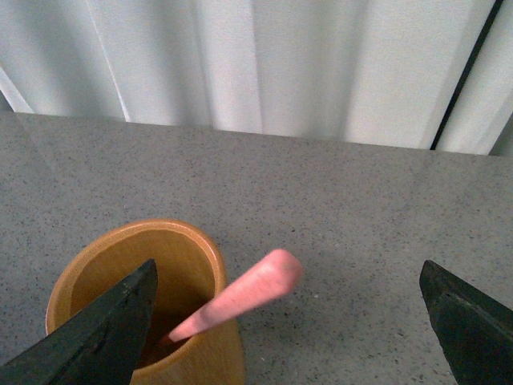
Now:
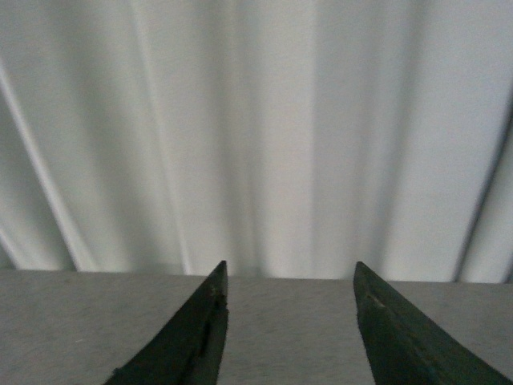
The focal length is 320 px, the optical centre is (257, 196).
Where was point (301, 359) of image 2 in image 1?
[221, 202]
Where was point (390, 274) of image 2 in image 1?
[353, 134]
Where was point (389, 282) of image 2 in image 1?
[351, 143]
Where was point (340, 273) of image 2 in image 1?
[293, 129]
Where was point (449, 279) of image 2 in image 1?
[422, 147]
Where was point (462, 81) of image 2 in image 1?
out of view
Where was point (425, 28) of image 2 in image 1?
out of view
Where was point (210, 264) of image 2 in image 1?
[149, 108]
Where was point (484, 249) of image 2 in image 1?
[471, 108]
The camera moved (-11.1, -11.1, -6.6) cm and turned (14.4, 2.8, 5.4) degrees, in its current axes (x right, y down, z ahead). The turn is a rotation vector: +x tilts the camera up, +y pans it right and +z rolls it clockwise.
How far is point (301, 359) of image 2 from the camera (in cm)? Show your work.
Same point in image 1: (221, 202)
Lens distortion: small
Without the rotation = (221, 202) rotated by (-14.4, -2.8, -5.4) degrees = (208, 289)
Parallax in x = 208 - 301 = -93 px
Pixels from centre = 208 - 257 = -49 px
Depth = (focal length * move right - pixels from centre * move ahead) / parallax = (320 * (-11.1) - (-49) * (-6.6)) / (-93) = (-3552 - 323.4) / (-93) = -3875.4 / (-93) = 41.7 cm
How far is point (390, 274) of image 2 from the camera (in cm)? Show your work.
Same point in image 1: (353, 134)
Lens distortion: small
Without the rotation = (353, 134) rotated by (-14.4, -2.8, -5.4) degrees = (332, 208)
Parallax in y = 208 - 274 = -66 px
Pixels from centre = 208 - 196 = 12 px
Depth = (focal length * move down - pixels from centre * move ahead) / parallax = (320 * (-11.1) - 12 * (-6.6)) / (-66) = (-3552 - (-79.2)) / (-66) = -3472.8 / (-66) = 52.6 cm
